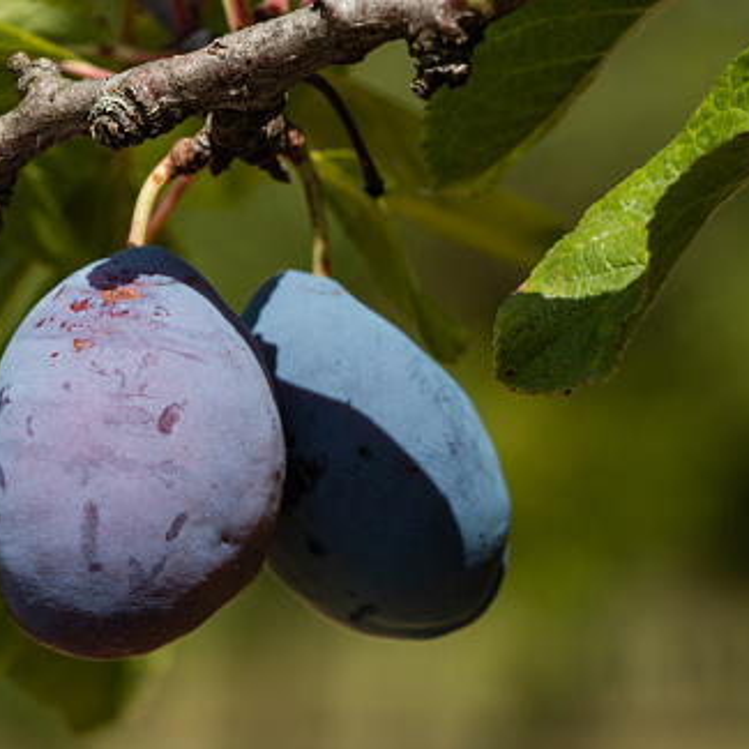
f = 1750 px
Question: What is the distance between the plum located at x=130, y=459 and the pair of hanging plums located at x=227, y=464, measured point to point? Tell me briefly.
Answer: Looks like 1.0 cm.

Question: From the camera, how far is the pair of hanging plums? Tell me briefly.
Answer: It's 18.3 cm away.

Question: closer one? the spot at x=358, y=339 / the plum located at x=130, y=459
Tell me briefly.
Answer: That's the plum located at x=130, y=459.

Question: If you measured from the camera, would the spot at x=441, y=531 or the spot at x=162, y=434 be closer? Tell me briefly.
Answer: It looks like the spot at x=162, y=434 is nearer.

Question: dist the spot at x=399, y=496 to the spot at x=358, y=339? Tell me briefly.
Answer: Around 2.0 cm.

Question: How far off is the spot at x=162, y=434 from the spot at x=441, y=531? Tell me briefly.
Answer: Approximately 4.4 cm.

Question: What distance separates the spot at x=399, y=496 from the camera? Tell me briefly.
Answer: Approximately 20.5 cm.

